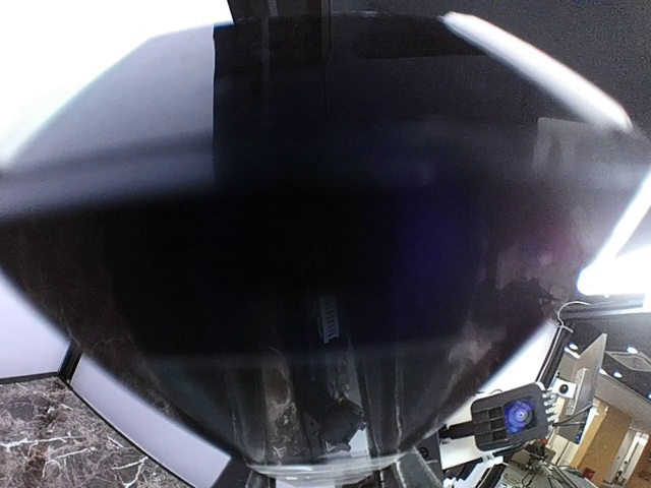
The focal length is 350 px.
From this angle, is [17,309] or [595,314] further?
[595,314]

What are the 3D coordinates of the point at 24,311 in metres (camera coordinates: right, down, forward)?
(-0.583, 0.132, 0.519)

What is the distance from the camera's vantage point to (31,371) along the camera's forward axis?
22.64 inches

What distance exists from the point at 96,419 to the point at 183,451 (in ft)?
0.707

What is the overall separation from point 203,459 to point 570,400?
33.84 inches

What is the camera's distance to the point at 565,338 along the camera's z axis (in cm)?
66.5

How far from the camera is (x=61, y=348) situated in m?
0.673

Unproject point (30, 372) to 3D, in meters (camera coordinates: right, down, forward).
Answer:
(-0.655, 0.291, 0.572)

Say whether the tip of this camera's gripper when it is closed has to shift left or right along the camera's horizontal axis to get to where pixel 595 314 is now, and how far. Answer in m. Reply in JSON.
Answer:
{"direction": "right", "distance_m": 0.559}

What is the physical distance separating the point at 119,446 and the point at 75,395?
173 mm

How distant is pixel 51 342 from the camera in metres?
0.629

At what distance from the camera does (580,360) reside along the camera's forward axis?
0.631 metres

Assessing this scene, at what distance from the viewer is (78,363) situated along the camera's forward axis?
0.724 metres

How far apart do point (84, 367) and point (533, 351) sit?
1.104 m

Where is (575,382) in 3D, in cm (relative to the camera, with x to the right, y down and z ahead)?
(60.1, 32.0, 61.4)

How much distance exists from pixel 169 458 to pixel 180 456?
0.030m

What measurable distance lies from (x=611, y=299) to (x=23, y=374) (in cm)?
122.0

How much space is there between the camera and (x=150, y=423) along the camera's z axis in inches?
27.15

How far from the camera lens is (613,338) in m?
0.499

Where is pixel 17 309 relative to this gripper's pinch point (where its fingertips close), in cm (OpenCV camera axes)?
(-58.3, 7.1, 40.4)

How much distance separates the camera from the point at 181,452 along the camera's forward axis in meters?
0.671
